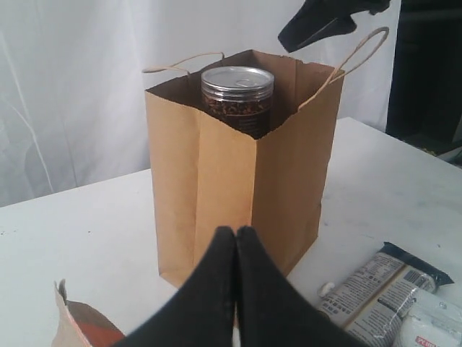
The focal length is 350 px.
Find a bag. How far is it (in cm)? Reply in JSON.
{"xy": [217, 176], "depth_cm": 33.0}
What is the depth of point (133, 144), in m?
0.80
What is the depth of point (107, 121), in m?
0.75
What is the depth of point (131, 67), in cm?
72.0
